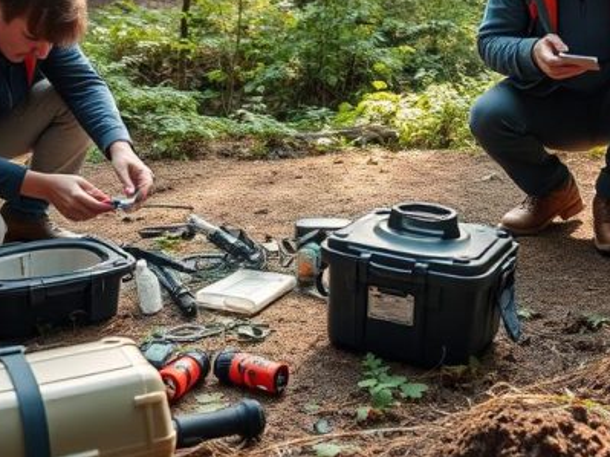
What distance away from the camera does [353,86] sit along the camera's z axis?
27.6ft

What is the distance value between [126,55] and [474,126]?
5.36m

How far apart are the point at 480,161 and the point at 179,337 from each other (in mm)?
3527

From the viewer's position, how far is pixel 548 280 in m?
3.62

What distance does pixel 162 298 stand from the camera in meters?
3.51

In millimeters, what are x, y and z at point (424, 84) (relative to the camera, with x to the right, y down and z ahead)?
(1239, -1485, 8327)

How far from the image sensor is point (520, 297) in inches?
135

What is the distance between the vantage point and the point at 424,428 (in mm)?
2418

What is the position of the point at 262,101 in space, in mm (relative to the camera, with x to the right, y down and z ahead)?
(-402, -1262, 8171)

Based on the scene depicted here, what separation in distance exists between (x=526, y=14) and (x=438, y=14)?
5.47 m

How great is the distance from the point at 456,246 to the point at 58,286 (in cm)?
143

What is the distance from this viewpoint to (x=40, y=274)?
3.35 m

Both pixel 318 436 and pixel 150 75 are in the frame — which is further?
pixel 150 75

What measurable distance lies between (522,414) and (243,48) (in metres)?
6.83

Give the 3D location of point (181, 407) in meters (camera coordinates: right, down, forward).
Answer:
(-0.36, 0.53, 2.62)

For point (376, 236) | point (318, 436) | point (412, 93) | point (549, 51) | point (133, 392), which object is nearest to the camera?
point (133, 392)

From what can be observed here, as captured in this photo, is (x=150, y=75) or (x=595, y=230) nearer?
(x=595, y=230)

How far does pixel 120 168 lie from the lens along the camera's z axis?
132 inches

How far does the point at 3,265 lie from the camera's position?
3.24 meters

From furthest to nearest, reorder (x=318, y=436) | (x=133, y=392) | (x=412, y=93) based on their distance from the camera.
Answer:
(x=412, y=93)
(x=318, y=436)
(x=133, y=392)

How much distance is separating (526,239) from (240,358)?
2005 mm

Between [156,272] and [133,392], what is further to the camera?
[156,272]

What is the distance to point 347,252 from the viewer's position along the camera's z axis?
9.17ft
